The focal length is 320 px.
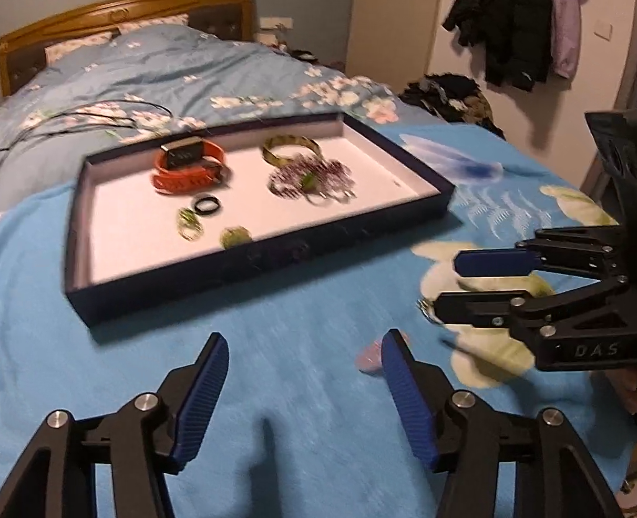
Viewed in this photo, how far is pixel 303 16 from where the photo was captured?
1.971 metres

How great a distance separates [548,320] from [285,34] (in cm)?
260.1

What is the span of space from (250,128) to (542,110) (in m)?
1.562

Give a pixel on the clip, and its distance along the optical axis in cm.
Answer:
[368, 360], 16.7 cm

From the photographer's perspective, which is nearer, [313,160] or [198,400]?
[198,400]

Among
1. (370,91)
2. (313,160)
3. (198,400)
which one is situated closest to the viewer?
(198,400)

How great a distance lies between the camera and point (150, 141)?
0.274m

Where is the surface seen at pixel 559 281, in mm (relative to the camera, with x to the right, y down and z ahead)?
(216, 21, 230)

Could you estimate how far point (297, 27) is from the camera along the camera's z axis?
202.1cm

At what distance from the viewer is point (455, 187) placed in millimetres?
258

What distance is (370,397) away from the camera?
152 mm

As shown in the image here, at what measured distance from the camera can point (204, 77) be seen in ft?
3.194

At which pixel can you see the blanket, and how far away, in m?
(40, 335), 0.141 m

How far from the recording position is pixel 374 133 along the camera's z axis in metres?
0.332

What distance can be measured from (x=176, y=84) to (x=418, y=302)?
1073mm

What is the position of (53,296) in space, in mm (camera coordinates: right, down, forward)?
(-179, 27, 164)

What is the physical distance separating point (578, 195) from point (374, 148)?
0.346 m

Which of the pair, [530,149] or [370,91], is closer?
[370,91]

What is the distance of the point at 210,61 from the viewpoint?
106.5cm
